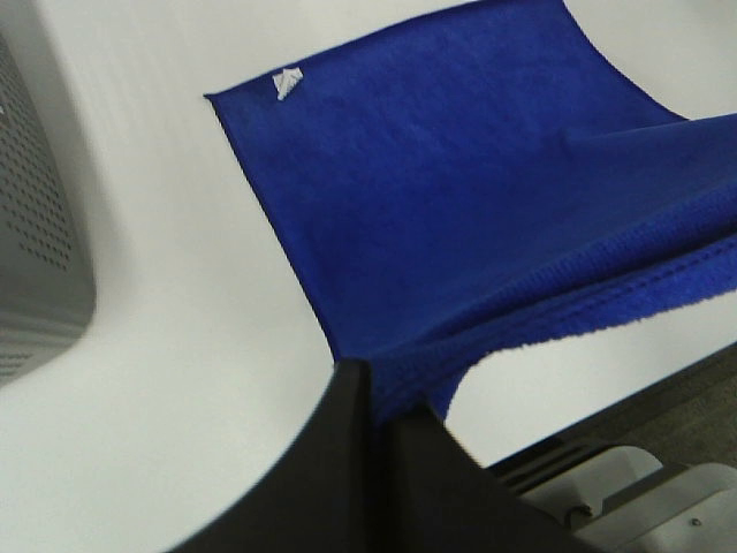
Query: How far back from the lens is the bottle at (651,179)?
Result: No bottle in this image
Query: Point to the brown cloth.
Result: Not in this picture
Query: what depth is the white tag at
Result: ~491 mm
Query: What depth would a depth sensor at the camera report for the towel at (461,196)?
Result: ~484 mm
